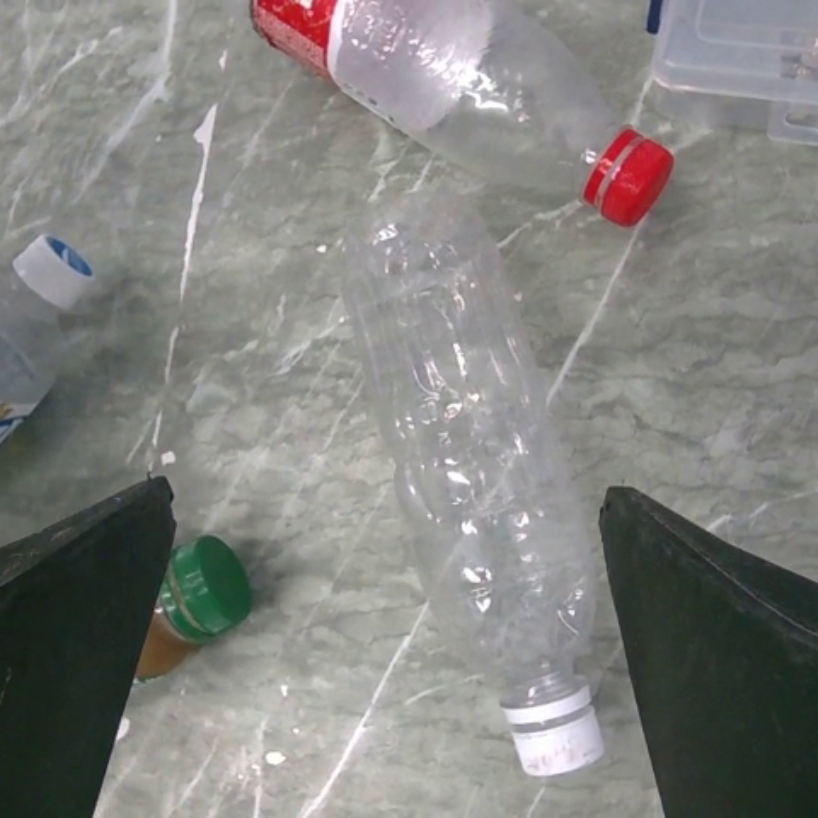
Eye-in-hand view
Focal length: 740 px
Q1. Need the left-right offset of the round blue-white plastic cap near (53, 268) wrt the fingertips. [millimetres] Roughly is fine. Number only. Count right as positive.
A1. -156

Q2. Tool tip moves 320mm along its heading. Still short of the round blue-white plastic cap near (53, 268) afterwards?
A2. nope

